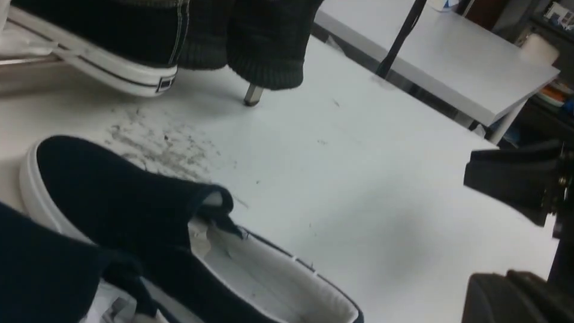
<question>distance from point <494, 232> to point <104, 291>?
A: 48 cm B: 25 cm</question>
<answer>A: 48 cm</answer>
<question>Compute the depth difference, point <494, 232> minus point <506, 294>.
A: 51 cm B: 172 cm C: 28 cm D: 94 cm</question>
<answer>A: 51 cm</answer>
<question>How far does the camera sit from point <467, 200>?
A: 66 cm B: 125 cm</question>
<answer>A: 66 cm</answer>
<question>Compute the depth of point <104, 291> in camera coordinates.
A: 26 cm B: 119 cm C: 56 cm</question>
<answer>A: 26 cm</answer>
